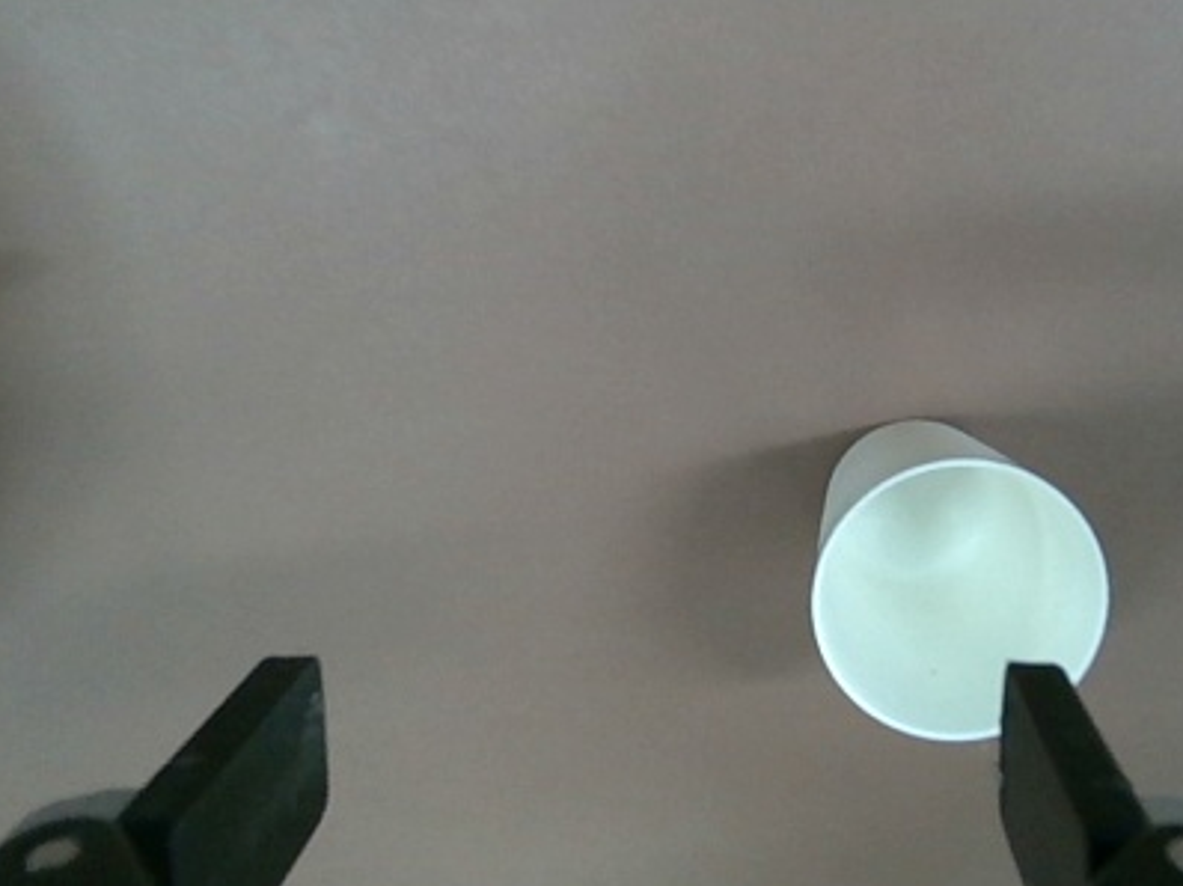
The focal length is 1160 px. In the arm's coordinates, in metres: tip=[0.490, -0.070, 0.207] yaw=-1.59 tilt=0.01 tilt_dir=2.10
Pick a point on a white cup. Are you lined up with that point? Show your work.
White cup: pixel (958, 566)
Where the gripper would land: (711, 418)
Offset right in the picture ≈ 0.081 m
Offset up in the picture ≈ -0.050 m
Picture right, in the arm's axes = (cos(yaw), sin(yaw)) = (cos(-1.59), sin(-1.59)) = (-0.019, -1.000)
Picture up, in the arm's axes = (-sin(yaw), cos(yaw)) = (1.000, -0.019)
Move = offset right · picture right + offset up · picture up = 0.081 · (-0.019, -1.000) + (-0.050) · (1.000, -0.019) = (-0.052, -0.080) m
Goal = tip + move = (0.490, -0.070) + (-0.052, -0.080) = (0.438, -0.150) m
Distance to move = √((-0.052)² + (-0.080)²) = 0.095 m
Lined up (within 0.02 m)? 0.095 ≥ 0.02, so no
